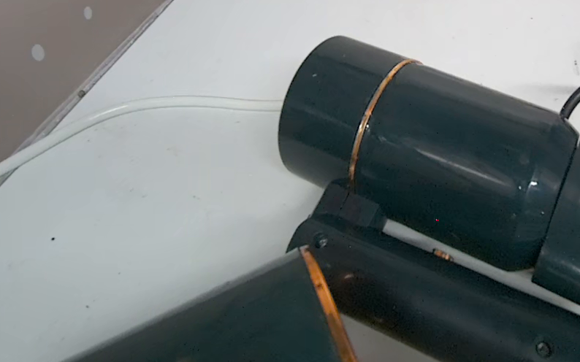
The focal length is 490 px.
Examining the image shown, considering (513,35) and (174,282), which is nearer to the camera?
(174,282)

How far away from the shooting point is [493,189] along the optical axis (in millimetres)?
171

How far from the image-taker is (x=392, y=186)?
193 millimetres

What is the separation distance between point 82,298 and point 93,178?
0.214ft

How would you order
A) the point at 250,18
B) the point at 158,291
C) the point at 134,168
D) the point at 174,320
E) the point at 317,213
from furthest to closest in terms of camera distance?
the point at 250,18 → the point at 134,168 → the point at 158,291 → the point at 317,213 → the point at 174,320

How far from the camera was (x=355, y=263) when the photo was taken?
0.190 metres

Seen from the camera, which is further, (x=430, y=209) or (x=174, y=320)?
(x=430, y=209)

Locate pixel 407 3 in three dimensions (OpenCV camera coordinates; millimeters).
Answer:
(85, -122, 345)

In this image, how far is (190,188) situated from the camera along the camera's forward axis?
0.901 ft

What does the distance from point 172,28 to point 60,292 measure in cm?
18.2

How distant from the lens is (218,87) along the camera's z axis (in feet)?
1.050

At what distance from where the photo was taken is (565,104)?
0.755 ft

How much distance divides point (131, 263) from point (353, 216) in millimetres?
106

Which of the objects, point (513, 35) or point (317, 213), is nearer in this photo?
point (317, 213)

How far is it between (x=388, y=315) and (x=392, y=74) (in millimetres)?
88

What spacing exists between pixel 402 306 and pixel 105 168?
181 millimetres

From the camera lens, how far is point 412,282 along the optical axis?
17.9 cm

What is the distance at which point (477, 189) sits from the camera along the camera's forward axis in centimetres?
17.4

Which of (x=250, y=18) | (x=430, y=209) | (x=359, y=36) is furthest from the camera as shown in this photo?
(x=250, y=18)

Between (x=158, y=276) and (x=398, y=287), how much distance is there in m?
0.113

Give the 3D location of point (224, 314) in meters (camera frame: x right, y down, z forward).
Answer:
(-0.014, 0.032, 0.146)

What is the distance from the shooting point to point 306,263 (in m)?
0.147

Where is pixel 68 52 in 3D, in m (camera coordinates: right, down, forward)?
(-0.153, -0.092, 0.415)
